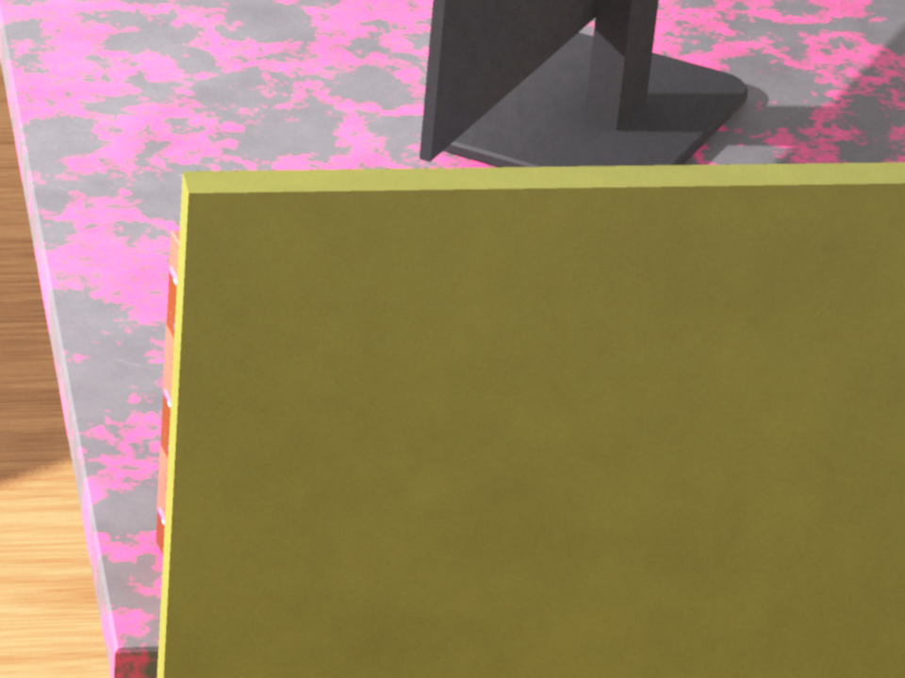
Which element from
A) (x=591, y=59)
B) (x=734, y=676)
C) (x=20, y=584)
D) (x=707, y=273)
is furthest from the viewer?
(x=20, y=584)

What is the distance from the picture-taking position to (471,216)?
1.54 m

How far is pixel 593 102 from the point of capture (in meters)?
2.51

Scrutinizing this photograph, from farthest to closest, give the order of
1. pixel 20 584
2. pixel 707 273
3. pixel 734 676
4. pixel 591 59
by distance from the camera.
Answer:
pixel 20 584
pixel 591 59
pixel 734 676
pixel 707 273

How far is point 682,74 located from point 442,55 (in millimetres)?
400

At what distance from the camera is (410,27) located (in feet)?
8.71

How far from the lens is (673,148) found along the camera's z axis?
2.49m

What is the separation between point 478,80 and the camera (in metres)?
2.31

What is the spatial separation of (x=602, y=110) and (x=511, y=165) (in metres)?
0.09

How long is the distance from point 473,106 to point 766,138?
30.9cm

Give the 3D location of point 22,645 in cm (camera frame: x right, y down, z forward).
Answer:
(-39.1, 27.9, 325.7)

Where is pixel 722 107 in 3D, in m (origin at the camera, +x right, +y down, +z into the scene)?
(0.193, -0.165, 2.557)

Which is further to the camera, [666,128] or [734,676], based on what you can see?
[666,128]

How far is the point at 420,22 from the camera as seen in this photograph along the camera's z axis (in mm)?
2665

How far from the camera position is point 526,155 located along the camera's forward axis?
2.46m

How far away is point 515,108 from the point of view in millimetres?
2527

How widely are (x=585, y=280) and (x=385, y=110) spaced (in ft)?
3.19

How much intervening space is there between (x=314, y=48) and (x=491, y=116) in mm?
169

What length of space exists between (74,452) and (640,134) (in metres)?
0.56

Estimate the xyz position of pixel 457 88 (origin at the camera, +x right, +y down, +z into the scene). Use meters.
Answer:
(0.003, -0.159, 2.279)

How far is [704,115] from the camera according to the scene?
254.3cm

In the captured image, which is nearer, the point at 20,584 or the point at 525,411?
the point at 525,411
